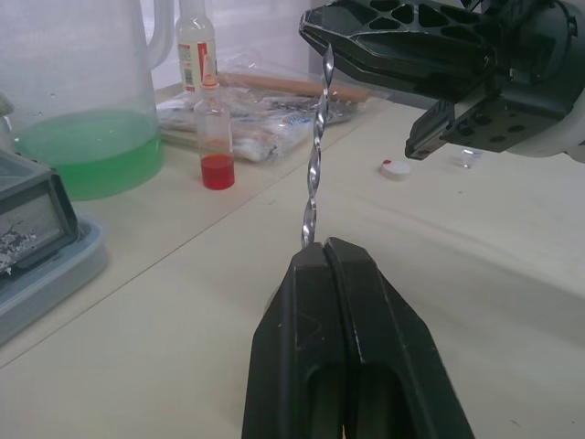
The camera's distance to the spot at (555, 48) comes out to 12.3cm.
Measured from the camera, the spot at (473, 170) sits behind the spot at (542, 119) by 33.3cm.
The distance from the camera to the spot at (223, 113) is 37.9cm.
Between the spot at (564, 91) and the spot at (73, 57), the object deeper in the scene is the spot at (73, 57).
The range from the camera to the spot at (133, 262) is 32.1cm.
